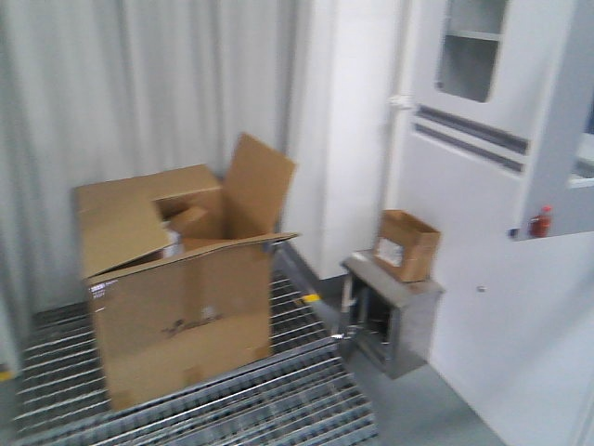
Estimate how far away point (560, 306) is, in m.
1.23
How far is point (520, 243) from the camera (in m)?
1.33
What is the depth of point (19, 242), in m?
1.65
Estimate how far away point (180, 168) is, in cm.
183.5
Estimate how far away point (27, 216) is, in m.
1.61
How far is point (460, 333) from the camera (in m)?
1.68
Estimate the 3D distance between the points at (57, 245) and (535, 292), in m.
1.75
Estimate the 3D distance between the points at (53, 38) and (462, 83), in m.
1.42
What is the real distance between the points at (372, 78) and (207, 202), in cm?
80.2
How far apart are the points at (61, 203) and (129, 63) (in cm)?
59.6
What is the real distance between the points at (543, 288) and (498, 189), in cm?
31.6
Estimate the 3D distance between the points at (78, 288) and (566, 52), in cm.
192.2
